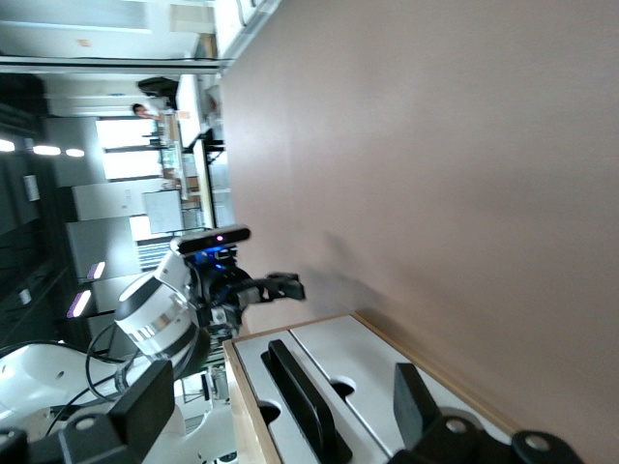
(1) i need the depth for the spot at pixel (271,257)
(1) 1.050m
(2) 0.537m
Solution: (1)
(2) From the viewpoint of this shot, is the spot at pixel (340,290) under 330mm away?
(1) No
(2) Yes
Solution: (1)
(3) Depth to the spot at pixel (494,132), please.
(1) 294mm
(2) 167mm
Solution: (1)
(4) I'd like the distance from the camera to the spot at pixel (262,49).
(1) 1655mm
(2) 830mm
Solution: (2)
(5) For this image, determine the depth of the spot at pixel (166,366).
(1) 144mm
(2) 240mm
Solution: (1)
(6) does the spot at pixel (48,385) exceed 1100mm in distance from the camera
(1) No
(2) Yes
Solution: (1)
